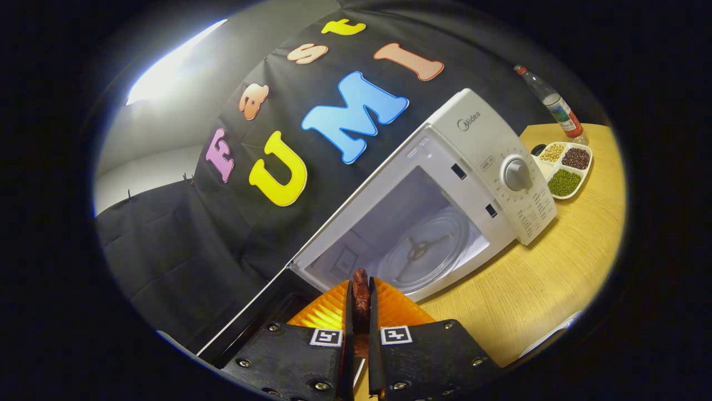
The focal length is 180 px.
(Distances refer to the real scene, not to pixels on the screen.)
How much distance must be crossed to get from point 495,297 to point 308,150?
75.0 centimetres

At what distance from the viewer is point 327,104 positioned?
59.3cm

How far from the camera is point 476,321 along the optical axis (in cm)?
16.2

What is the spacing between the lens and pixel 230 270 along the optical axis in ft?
2.488

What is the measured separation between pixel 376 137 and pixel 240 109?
2.628 ft

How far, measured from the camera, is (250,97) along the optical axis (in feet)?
2.170

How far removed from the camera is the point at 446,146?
163mm

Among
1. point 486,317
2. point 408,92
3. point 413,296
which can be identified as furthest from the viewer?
point 408,92

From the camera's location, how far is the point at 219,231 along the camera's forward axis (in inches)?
33.73

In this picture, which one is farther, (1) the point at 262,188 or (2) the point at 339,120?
(1) the point at 262,188

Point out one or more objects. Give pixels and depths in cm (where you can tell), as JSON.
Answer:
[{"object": "bottle", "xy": [550, 101]}, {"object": "wooden table", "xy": [534, 289]}, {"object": "white microwave", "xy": [473, 166], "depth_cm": 16.5}, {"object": "divided dish", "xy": [564, 166]}]

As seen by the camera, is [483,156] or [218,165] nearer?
[483,156]

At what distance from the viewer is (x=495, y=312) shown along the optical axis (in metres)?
0.149

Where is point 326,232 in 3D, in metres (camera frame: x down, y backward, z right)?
(0.036, -0.226, -0.045)

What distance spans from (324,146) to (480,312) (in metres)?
0.712

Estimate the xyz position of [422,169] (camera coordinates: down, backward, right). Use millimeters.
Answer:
(-49, -189, 67)

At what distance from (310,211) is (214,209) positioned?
701 mm

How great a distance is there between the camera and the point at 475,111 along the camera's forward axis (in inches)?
5.57
